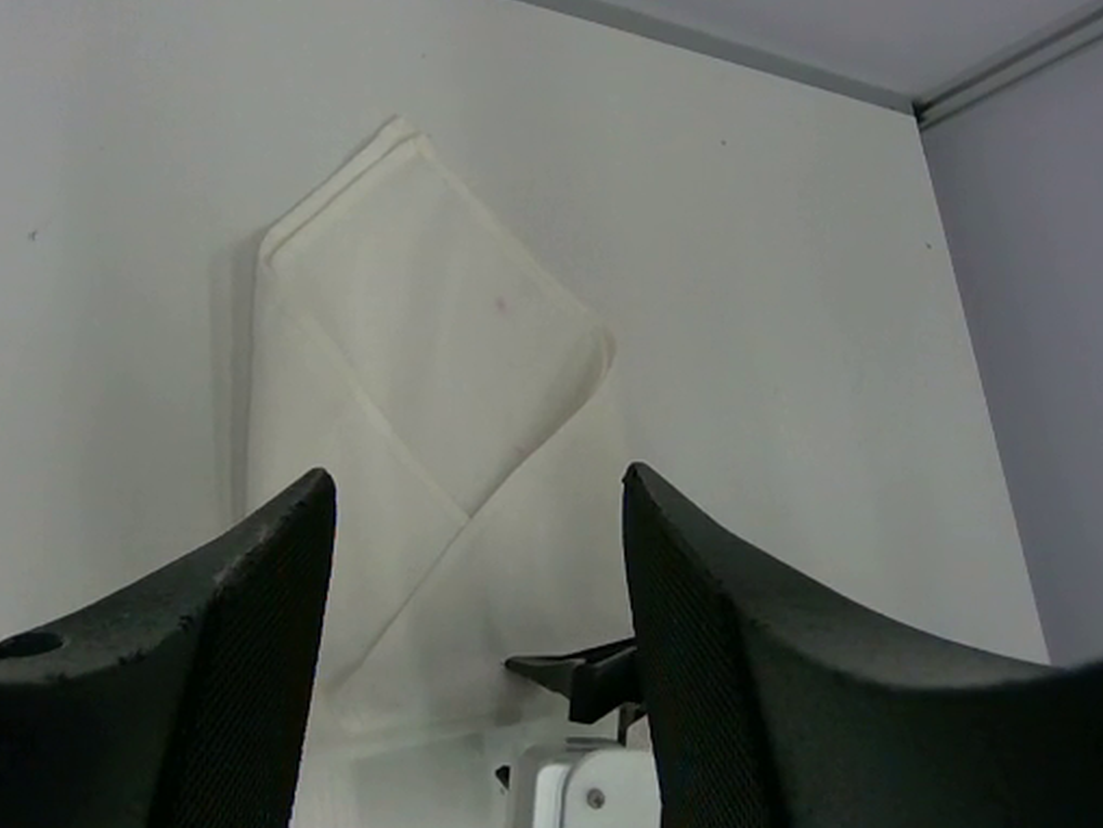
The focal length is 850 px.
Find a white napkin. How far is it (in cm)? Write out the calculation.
Position in the image: (427, 365)
Edge pixels: (434, 154), (442, 724)
Apparent size = √((442 - 434)² + (724 - 154)²) = 570 px
True size ≈ 32.2 cm
Depth = focal length · true size / apparent size = 850 · 32.2 / 570 = 48.0 cm
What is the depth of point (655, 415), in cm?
55.8
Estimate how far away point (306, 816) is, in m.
0.388
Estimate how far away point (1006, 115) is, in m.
0.823
